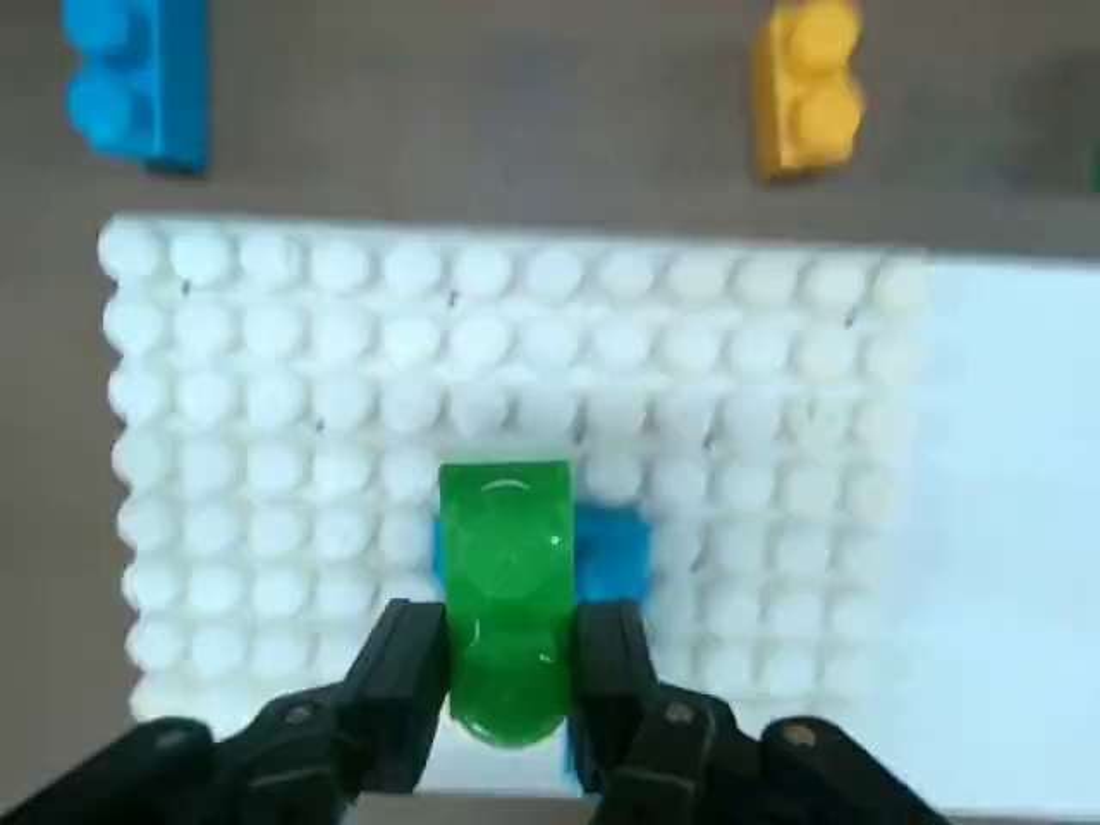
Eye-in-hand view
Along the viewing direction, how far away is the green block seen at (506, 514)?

0.132m.

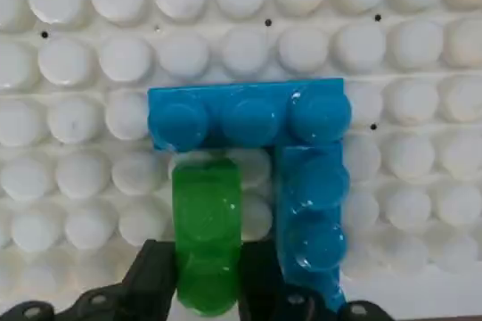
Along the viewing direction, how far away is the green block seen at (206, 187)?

0.132m.

